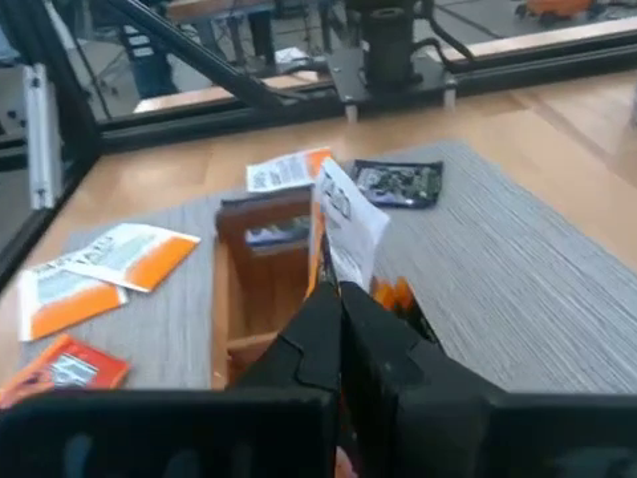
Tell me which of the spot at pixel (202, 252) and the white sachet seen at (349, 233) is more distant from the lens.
spot at pixel (202, 252)
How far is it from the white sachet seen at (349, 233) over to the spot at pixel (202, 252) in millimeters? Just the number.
156
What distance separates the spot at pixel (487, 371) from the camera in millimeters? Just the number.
213
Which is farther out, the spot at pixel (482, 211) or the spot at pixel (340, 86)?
spot at pixel (340, 86)
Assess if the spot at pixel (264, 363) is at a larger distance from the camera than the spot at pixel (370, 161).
no
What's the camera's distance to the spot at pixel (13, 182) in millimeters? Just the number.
466
